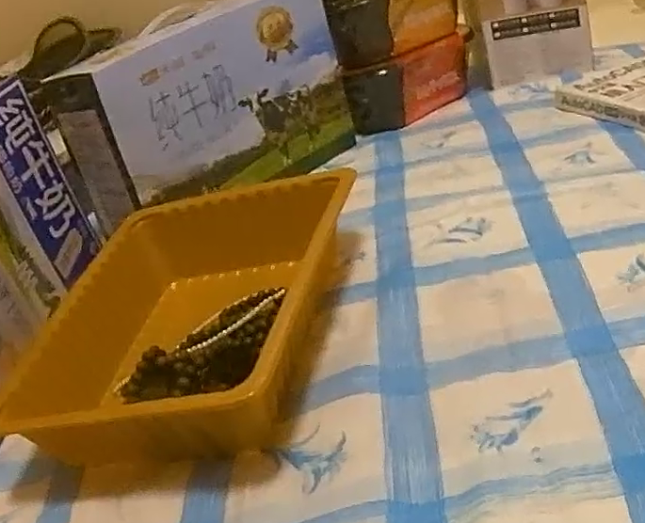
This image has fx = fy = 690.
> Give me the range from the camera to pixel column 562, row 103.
Somewhere near 722 millimeters.
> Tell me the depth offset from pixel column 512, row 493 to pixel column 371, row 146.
Just about 458 millimeters.
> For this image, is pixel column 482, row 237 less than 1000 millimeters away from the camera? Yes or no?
yes
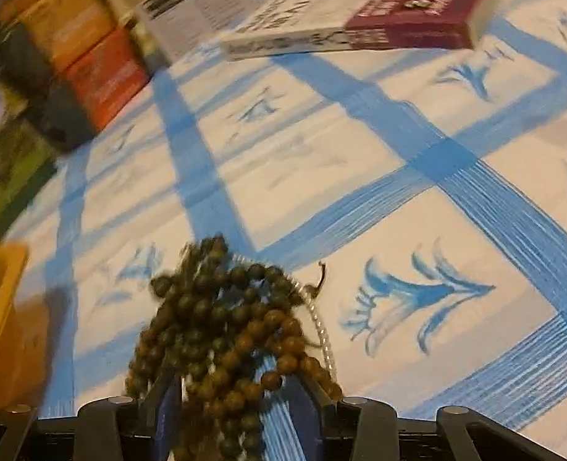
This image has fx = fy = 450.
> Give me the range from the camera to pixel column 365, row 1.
Somewhere near 358 millimeters.
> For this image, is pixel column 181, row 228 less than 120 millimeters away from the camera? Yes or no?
no
